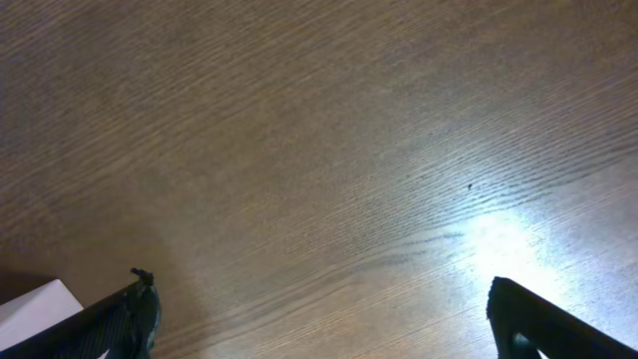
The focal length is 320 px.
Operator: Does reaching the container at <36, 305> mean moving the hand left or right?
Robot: left
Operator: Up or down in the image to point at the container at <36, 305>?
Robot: down
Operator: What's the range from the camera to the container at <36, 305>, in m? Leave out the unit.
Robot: 0.244
